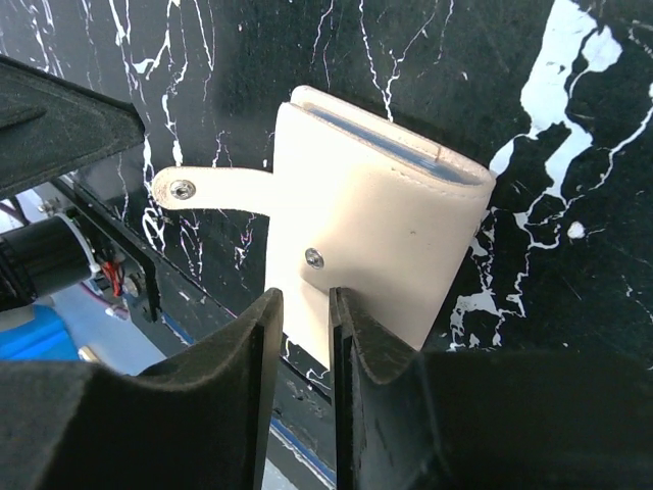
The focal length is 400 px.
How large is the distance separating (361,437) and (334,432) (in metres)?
0.19

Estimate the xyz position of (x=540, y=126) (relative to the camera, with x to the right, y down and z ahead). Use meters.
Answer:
(0.054, -0.031, 0.102)

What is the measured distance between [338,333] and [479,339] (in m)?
0.06

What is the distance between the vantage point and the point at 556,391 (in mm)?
32

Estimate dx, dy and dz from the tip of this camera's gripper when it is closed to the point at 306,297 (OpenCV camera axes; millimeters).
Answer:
(0, 3, 18)

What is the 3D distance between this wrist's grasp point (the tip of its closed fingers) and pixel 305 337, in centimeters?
3.8

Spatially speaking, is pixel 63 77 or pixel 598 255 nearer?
pixel 598 255

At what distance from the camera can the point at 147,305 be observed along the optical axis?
13.05 inches

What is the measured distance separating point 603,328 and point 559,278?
1.8 cm

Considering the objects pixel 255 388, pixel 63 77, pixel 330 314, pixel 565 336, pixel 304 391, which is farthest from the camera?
pixel 63 77

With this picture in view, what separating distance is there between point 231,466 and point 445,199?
8.2 cm

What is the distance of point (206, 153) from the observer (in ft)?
0.66

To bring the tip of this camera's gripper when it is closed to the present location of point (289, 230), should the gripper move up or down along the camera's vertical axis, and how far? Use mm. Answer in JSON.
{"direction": "up", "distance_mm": 24}

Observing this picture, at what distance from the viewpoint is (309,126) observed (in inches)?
5.04

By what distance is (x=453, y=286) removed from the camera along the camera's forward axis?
0.14 m

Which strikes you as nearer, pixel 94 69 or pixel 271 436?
pixel 94 69

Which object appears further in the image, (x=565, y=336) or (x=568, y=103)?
(x=565, y=336)

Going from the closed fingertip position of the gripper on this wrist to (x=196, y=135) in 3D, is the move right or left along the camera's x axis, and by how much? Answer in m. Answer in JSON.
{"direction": "left", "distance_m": 0.057}

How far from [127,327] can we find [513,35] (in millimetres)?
437

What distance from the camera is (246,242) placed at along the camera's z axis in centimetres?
20.9

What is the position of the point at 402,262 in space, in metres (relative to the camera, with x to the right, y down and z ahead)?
(0.024, 0.004, 0.128)

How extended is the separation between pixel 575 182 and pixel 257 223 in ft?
0.45

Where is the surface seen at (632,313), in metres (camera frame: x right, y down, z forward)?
(0.081, 0.017, 0.105)

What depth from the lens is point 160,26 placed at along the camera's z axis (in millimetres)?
183

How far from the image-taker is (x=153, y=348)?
39.0 centimetres

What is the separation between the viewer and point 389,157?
0.12 m

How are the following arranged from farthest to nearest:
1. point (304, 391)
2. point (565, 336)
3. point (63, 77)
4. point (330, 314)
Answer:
point (63, 77) → point (304, 391) → point (330, 314) → point (565, 336)
